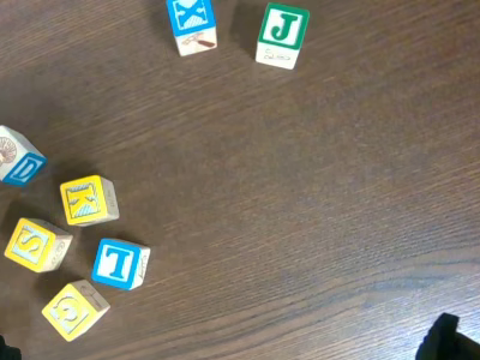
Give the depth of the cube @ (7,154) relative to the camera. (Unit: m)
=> 0.284 metres.
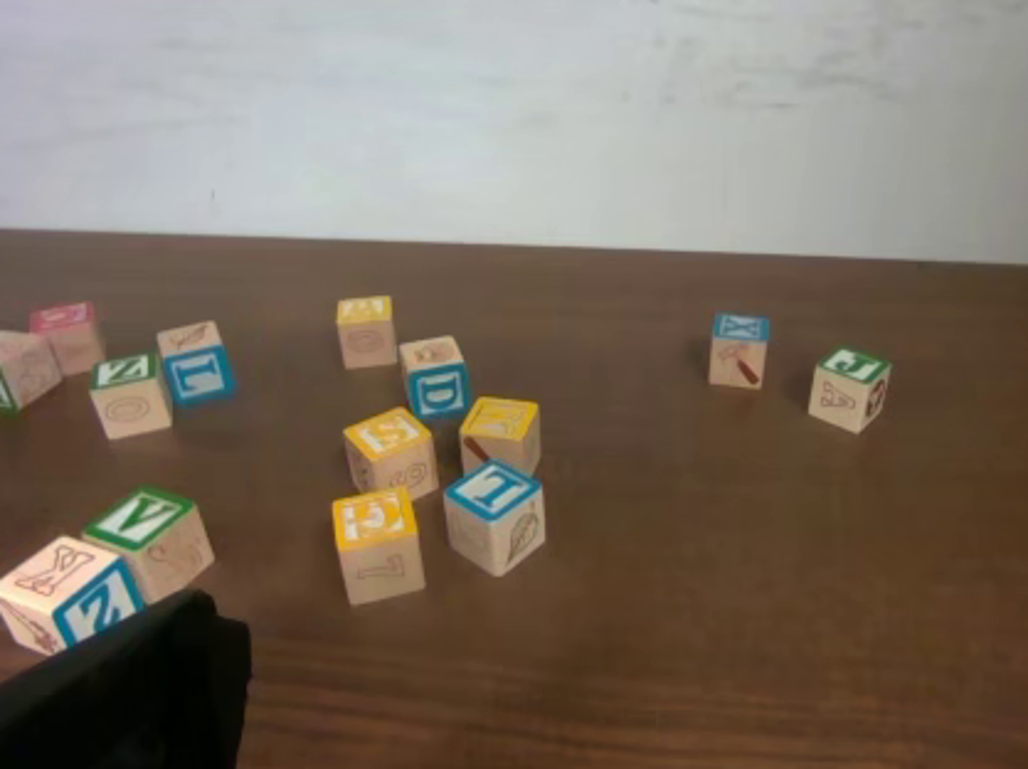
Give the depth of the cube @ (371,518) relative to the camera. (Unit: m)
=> 0.313 metres.
